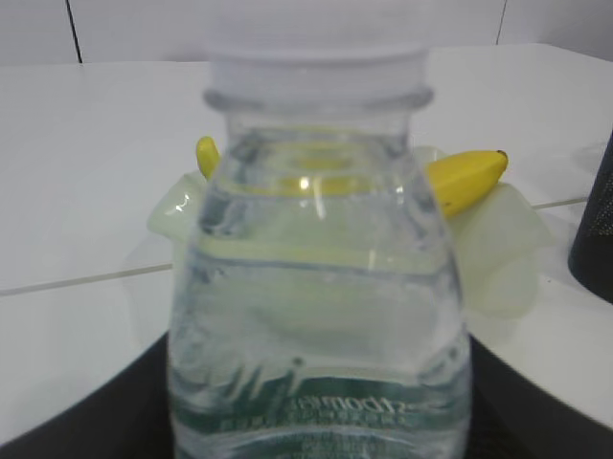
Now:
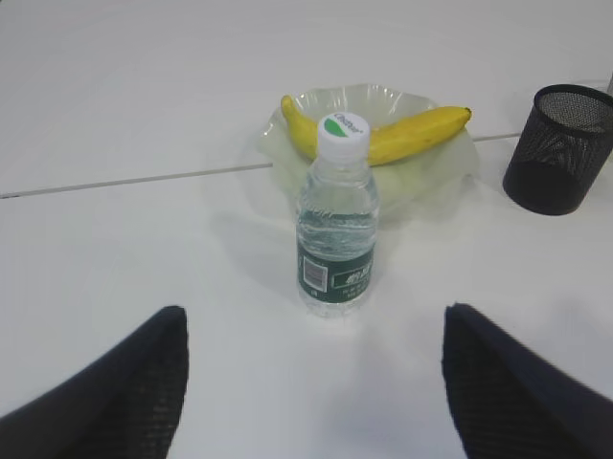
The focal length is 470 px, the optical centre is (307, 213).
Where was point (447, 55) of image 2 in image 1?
[429, 124]
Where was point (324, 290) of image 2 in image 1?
out of view
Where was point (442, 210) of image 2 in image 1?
[492, 321]
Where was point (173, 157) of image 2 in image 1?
[14, 260]
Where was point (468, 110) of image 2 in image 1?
[503, 154]
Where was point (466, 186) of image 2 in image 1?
[517, 279]
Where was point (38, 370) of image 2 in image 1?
out of view
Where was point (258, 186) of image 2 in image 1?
[158, 300]
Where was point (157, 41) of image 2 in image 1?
[45, 120]
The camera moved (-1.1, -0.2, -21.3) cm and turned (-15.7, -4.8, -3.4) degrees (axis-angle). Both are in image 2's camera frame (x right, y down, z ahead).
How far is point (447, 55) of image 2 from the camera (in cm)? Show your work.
Same point in image 1: (429, 124)
Lens distortion: small
Without the rotation = (429, 124) rotated by (15.7, 4.8, 3.4) degrees = (496, -15)
Disparity in y = -15 - 55 = -70 px
Pixels from centre = -15 - 213 = -228 px
Depth = (focal length * move down - pixels from centre * move ahead) / disparity = (470 * (-0.2) - (-228) * (-21.3)) / (-70) = (-94 - 4856.4) / (-70) = -4950.4 / (-70) = 70.7 cm
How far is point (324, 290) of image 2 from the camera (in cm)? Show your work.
Same point in image 1: out of view, so can't triangulate
Depth by eye: about 35.5 cm
